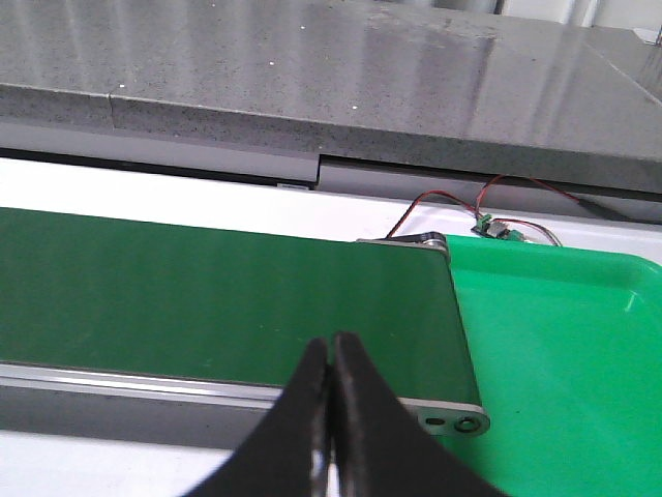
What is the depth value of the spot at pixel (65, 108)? 549mm
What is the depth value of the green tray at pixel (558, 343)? 444mm
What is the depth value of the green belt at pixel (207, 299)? 355mm
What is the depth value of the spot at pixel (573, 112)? 649mm
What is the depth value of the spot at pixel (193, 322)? 337mm
